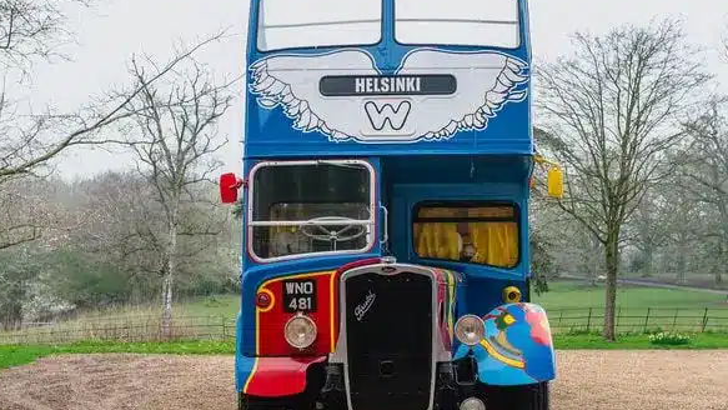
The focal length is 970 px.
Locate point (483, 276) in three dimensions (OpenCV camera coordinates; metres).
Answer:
(1.06, 0.63, 8.55)

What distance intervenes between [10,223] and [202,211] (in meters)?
19.8

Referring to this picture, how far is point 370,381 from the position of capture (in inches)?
284

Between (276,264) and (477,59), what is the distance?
2368mm

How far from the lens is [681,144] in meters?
28.3

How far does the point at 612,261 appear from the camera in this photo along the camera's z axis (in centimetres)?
2523

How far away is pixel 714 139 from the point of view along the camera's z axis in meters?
34.4

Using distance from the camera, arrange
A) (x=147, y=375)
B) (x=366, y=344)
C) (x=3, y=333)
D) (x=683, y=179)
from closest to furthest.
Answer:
(x=366, y=344) < (x=147, y=375) < (x=3, y=333) < (x=683, y=179)

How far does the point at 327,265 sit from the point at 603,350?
15.3m

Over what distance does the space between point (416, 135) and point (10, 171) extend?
7.01m

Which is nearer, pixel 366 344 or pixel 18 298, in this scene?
pixel 366 344

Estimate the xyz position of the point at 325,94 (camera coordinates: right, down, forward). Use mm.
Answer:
(-314, -898, 7954)

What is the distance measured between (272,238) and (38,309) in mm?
26116

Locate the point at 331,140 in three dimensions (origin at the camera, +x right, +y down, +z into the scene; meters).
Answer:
(-0.26, -0.52, 7.84)

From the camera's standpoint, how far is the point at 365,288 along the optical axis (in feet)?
23.6

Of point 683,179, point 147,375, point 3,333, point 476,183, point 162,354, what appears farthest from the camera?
point 683,179

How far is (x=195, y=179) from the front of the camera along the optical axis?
114ft

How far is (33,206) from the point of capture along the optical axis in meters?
17.3

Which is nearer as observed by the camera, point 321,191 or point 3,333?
point 321,191

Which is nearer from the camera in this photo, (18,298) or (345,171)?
(345,171)

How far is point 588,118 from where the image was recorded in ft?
84.8

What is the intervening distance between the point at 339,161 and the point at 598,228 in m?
19.9

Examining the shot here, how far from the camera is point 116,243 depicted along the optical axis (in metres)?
32.8
